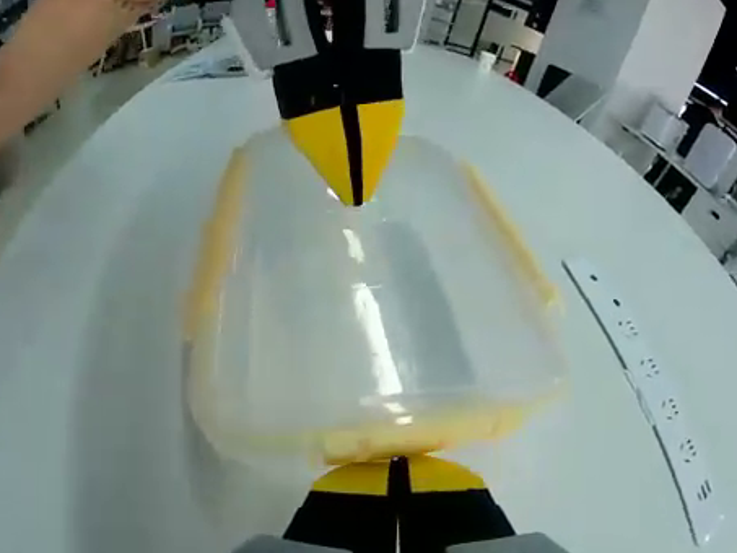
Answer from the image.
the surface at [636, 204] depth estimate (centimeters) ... 50
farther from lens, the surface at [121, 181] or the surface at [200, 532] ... surface at [121, 181]
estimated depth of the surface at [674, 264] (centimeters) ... 37
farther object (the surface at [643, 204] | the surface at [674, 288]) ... surface at [643, 204]
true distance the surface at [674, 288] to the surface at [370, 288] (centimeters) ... 41
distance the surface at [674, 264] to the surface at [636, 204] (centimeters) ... 18
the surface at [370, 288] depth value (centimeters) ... 23
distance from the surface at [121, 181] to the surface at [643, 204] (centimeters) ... 84
